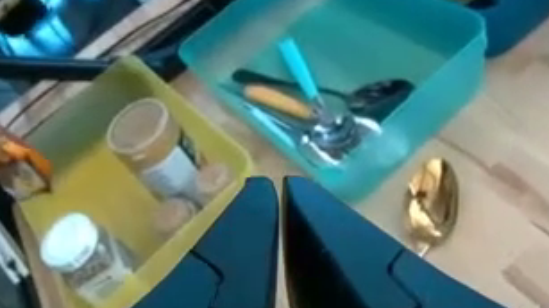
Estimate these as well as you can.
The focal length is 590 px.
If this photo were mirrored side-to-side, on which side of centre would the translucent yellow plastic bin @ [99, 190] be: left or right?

right

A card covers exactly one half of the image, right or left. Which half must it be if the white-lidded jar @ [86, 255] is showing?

right

